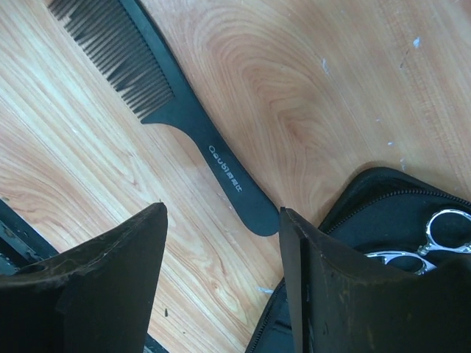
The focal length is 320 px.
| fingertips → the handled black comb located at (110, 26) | 10 centimetres. |
